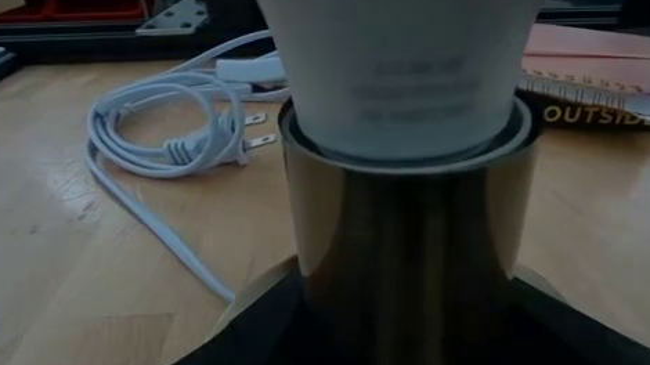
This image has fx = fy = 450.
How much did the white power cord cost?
Can't tell from a photo.
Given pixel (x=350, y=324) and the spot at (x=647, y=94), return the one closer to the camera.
It's pixel (x=350, y=324).
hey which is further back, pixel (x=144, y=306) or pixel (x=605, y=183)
Probably pixel (x=605, y=183).
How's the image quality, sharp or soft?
It's rather dim and soft, with the faint print on the white object too blurry to read.
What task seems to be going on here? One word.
Assembly
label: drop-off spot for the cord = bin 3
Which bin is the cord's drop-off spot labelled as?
The cord's drop-off spot is labelled bin 3.
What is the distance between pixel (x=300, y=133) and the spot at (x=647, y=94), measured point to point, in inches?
Roughly 9.1 inches.
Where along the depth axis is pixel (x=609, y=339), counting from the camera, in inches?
Approximately 2.6 inches.
